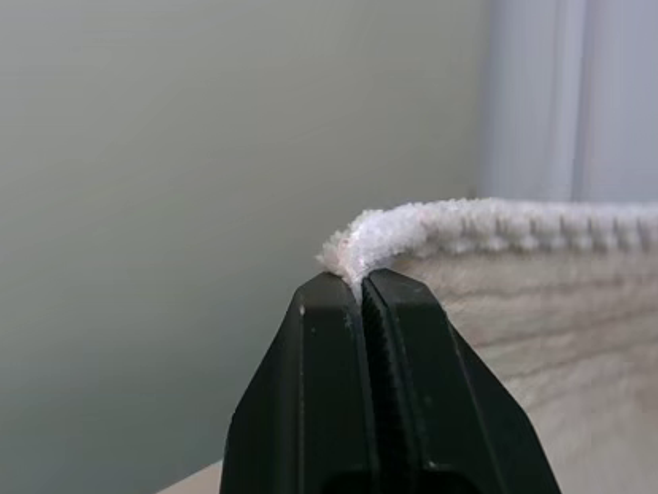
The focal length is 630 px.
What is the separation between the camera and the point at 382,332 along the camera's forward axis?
0.077 meters

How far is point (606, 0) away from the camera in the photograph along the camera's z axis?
0.870 meters

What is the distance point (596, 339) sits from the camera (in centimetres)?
14.8

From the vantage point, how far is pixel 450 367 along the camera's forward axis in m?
0.072

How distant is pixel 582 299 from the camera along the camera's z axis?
5.35 inches

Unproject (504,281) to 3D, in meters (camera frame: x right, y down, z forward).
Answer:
(0.032, 0.006, 0.119)

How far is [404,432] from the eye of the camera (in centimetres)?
6.5

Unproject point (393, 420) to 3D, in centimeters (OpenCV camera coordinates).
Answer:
(0.7, 1.9, 6.8)

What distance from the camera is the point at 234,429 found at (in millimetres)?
68

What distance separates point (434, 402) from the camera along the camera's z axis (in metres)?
0.067

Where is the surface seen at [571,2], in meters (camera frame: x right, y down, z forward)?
(0.339, -0.345, 0.894)

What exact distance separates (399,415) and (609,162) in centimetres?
94.8

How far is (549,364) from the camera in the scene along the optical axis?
0.145 m
